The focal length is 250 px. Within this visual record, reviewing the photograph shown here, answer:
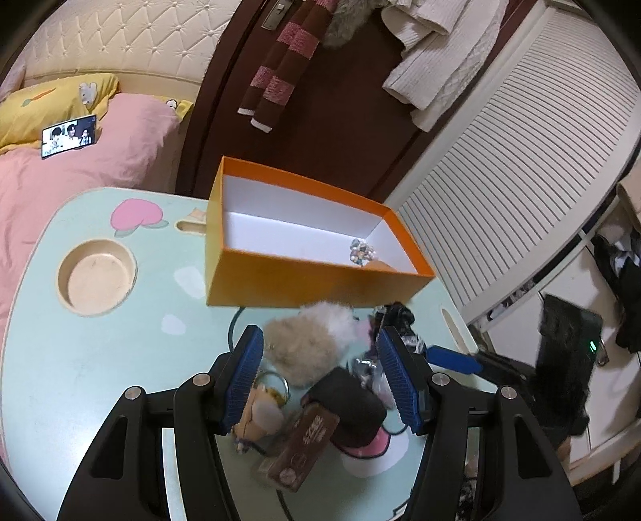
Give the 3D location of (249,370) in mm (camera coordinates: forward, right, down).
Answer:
(94, -29, 42)

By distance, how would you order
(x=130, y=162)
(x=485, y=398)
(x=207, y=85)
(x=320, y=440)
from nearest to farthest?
1. (x=485, y=398)
2. (x=320, y=440)
3. (x=130, y=162)
4. (x=207, y=85)

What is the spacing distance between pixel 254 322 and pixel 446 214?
762 mm

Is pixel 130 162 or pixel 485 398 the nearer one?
pixel 485 398

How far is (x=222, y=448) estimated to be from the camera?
11.7 centimetres

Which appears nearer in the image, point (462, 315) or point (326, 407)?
point (326, 407)

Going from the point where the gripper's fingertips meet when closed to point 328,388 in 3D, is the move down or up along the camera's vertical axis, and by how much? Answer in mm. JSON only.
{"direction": "down", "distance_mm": 47}

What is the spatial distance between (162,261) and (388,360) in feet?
0.635

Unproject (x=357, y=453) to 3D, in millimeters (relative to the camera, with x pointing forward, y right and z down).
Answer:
(154, 32, 147)

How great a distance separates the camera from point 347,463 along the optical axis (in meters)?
0.144

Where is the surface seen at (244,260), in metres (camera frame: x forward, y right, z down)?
(0.151, -0.046, -0.006)

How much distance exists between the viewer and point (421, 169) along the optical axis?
2.766 ft

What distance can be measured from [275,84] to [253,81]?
0.069m

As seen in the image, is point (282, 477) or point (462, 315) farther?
point (462, 315)

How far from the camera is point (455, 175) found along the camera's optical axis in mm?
718

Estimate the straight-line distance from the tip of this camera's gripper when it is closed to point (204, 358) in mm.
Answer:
89

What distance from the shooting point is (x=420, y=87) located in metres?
0.547

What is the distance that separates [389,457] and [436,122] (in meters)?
0.965

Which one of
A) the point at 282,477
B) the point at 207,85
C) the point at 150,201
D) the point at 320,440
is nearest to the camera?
the point at 282,477

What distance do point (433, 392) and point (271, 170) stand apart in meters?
0.240

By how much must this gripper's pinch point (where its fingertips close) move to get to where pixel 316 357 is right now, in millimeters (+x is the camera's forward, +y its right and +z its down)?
(28, -1, 25)

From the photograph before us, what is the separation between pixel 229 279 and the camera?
162mm

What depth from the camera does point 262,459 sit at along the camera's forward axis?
0.124m

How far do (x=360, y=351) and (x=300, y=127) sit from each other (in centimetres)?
73.0

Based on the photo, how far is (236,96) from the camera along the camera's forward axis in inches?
23.15

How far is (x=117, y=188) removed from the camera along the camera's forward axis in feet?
0.657

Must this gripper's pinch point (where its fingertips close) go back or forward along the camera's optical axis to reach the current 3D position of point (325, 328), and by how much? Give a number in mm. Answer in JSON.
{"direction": "forward", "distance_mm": 40}
